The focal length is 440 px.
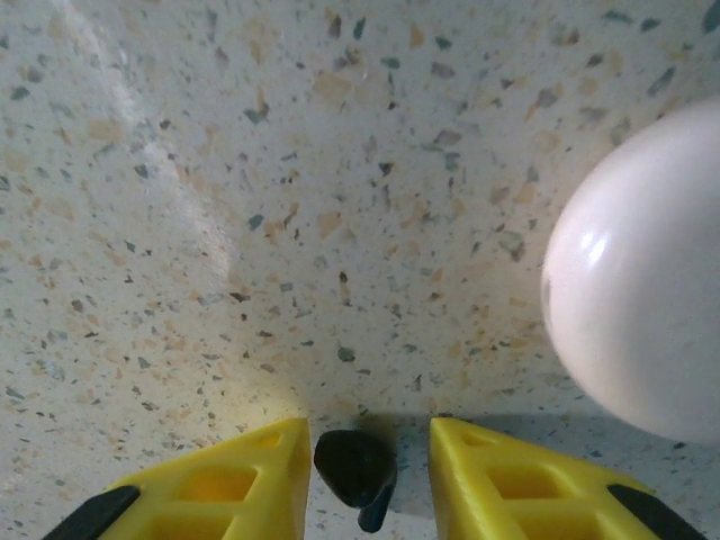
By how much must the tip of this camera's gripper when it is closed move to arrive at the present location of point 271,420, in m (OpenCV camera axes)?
(-0.021, -0.003, 0.002)

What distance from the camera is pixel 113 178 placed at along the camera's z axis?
70mm

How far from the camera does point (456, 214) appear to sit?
7.0cm

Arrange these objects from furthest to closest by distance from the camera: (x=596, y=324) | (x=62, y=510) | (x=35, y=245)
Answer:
1. (x=62, y=510)
2. (x=35, y=245)
3. (x=596, y=324)

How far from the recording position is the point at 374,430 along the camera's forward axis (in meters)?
0.095

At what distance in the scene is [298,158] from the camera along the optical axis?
0.067 metres

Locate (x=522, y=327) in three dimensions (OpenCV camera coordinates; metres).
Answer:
(0.029, 0.010, 0.080)

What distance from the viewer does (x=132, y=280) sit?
0.260 feet

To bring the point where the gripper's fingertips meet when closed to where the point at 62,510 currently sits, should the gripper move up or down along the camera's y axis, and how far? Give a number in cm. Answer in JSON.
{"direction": "down", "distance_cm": 2.9}

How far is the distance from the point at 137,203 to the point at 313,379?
4.6 cm

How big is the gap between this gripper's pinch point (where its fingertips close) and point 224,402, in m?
0.032

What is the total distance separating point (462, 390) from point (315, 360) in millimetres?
30

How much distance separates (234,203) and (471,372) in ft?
0.177

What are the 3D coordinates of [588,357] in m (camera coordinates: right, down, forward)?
(0.030, 0.011, 0.058)

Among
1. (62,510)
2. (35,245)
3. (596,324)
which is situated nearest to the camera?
(596,324)

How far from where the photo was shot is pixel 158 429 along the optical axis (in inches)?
3.91

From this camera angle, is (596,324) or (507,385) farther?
(507,385)

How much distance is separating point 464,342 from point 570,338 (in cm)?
2.5

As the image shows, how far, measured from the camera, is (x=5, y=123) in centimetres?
6.6

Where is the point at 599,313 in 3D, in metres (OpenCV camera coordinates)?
(0.030, 0.005, 0.055)

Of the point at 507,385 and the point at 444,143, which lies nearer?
the point at 444,143

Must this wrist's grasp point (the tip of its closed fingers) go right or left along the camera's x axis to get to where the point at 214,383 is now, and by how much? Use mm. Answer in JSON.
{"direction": "left", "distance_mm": 32}

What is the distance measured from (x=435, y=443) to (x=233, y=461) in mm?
36

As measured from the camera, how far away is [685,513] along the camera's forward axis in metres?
0.104

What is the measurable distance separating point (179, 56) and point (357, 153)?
0.028 m

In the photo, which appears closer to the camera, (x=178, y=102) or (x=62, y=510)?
(x=178, y=102)

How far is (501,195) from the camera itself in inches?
2.66
